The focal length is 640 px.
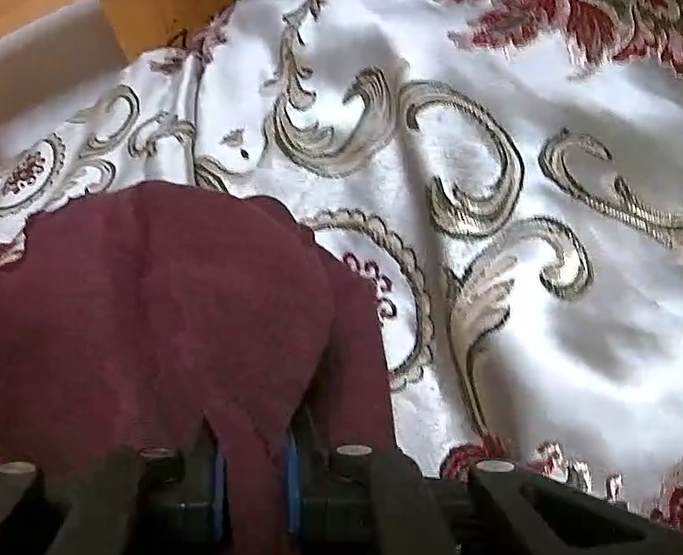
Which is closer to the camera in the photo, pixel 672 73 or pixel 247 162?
pixel 672 73

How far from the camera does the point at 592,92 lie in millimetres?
229

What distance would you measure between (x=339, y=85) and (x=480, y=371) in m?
0.163

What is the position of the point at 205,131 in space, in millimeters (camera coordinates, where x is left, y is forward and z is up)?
(70, 328, 76)

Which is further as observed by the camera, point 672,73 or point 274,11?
point 274,11

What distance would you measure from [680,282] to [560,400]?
51 mm

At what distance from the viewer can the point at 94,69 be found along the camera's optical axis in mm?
482

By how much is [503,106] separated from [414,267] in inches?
2.78

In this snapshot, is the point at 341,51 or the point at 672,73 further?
the point at 341,51

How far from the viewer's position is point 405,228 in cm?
24.5

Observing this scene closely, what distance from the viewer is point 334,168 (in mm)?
278

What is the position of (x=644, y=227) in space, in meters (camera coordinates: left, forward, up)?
(-0.098, 0.192, 0.015)

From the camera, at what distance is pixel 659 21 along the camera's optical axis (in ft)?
0.774

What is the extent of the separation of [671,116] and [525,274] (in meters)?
0.091

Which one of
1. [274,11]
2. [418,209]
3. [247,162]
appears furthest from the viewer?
[274,11]

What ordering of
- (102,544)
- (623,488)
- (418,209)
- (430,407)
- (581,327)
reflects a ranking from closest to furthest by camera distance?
(102,544), (623,488), (581,327), (430,407), (418,209)

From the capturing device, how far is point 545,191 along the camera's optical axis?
21.2 centimetres

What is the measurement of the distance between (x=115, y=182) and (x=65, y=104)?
7.51 inches

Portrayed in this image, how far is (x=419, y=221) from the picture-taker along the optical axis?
9.40 inches

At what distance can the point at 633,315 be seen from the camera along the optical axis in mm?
173

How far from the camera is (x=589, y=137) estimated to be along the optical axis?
22.0cm

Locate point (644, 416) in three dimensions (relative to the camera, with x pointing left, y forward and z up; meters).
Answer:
(-0.080, 0.154, -0.036)

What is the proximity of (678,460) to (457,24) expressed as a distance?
0.638ft
